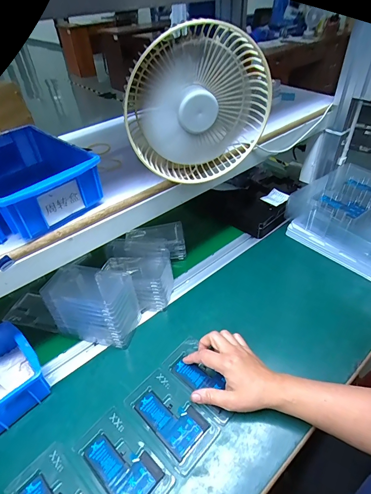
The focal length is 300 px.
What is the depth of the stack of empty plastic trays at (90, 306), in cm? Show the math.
Opposite edges: (45, 306), (139, 306)
Physical span ≈ 16.3 cm
Apparent span = 139 - 45 = 94 px
Distance from the camera = focal length × physical span / apparent span = 300 × 16.3 / 94 = 52.0 cm
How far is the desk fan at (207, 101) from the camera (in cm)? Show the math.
Opposite edges: (198, 19), (198, 183)
Physical span ≈ 22.9 cm
Apparent span = 183 - 19 = 164 px
Distance from the camera = focal length × physical span / apparent span = 300 × 22.9 / 164 = 41.9 cm
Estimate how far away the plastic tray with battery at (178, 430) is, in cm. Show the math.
Opposite edges: (139, 385), (204, 455)
Physical span ≈ 13.5 cm
Apparent span = √((204 - 139)² + (455 - 385)²) = 96 px
Distance from the camera = focal length × physical span / apparent span = 300 × 13.5 / 96 = 42.2 cm
